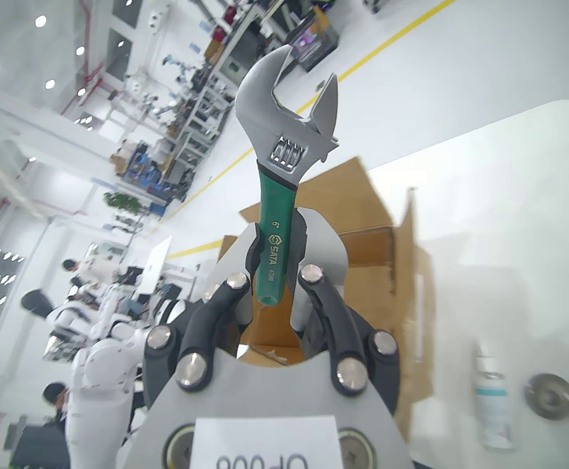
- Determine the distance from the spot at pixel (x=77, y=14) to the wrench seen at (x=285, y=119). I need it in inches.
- 262 in.
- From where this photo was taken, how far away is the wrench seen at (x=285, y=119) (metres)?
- 0.10 m.
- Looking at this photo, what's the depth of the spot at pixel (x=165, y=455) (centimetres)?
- 4 cm.
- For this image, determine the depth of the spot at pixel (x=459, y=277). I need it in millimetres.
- 348 mm.
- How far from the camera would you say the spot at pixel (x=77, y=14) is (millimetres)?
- 3598 mm.
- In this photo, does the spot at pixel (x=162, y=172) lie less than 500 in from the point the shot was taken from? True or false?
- True.
